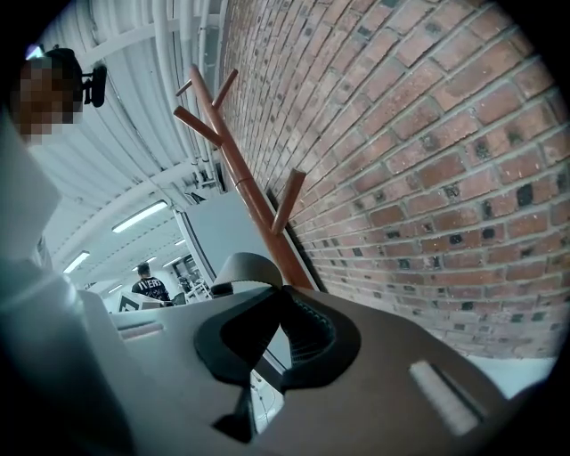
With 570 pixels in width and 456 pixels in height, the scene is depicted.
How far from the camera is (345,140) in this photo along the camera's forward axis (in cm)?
33.2

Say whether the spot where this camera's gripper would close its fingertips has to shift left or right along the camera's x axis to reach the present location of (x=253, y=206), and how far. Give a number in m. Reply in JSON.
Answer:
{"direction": "left", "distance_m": 0.039}

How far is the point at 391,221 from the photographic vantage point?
331mm

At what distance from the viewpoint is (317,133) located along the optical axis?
39.3cm

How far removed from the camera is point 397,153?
23.7 cm

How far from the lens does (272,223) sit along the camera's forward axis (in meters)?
0.186

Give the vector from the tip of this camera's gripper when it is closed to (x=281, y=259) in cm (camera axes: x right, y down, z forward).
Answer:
(0.2, -0.7, 7.7)

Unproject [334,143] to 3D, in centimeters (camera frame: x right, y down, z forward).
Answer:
(15.1, -25.8, 36.6)

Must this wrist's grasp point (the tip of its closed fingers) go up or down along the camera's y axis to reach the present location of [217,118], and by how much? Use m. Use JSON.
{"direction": "up", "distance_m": 0.252}

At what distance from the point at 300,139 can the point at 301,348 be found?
581 mm

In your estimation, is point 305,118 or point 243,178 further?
point 305,118

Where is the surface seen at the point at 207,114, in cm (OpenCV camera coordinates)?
(-14.9, -21.6, 19.1)

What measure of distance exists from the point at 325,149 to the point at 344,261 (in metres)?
0.490

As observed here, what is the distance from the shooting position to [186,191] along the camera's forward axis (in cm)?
239.2

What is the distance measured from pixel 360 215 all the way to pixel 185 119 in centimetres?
49.7

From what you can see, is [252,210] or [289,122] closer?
[252,210]

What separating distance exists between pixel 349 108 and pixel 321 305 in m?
0.434

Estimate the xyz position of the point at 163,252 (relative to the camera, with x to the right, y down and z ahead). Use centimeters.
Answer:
(-474.9, 99.9, 410.4)

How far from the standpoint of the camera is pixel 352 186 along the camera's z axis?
394mm

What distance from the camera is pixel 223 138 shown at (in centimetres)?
18.4

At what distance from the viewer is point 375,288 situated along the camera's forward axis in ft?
1.612

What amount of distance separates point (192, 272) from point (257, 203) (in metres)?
6.301

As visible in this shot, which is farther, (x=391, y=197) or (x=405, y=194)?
(x=391, y=197)

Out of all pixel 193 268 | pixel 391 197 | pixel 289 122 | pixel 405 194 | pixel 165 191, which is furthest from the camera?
pixel 193 268

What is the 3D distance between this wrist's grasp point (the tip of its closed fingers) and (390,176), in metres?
0.370

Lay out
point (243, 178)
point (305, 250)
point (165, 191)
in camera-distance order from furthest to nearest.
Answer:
1. point (165, 191)
2. point (305, 250)
3. point (243, 178)

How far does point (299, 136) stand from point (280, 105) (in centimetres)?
16.8
